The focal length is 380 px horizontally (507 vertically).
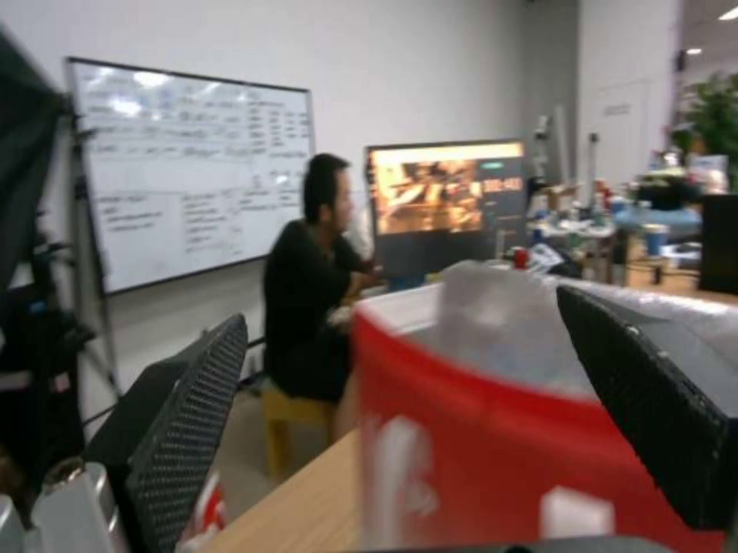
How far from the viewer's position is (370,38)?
11.538 feet

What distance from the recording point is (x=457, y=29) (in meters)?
4.669

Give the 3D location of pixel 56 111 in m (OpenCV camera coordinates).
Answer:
(-0.725, -0.300, 0.862)

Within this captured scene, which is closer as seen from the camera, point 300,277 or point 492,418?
point 492,418

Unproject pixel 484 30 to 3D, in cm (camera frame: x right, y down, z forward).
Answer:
(163.8, -266.4, 521.6)

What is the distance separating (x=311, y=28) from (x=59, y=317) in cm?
238.5

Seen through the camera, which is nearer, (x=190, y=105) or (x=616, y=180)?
(x=190, y=105)

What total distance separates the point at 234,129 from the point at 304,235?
1176 mm

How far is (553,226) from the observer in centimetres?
247.3

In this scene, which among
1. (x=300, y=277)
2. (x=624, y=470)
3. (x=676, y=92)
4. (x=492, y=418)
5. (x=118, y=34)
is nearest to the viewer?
(x=624, y=470)

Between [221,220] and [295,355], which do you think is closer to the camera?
[295,355]

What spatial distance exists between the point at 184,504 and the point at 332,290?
5.081ft

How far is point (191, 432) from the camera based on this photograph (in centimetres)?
9.0

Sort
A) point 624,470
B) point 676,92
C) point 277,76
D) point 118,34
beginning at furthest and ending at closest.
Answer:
point 676,92 → point 277,76 → point 118,34 → point 624,470

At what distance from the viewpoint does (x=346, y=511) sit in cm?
56.8

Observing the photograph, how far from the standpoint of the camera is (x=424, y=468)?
246 millimetres

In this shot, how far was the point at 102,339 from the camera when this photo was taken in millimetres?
2031

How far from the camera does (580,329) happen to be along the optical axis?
110 mm

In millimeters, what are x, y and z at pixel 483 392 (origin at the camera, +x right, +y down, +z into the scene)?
(60, 43, 195)

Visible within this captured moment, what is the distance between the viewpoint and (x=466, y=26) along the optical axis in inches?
190.44

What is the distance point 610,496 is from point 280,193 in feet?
9.068

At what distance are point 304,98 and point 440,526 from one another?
2.953m

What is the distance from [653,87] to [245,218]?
5318mm
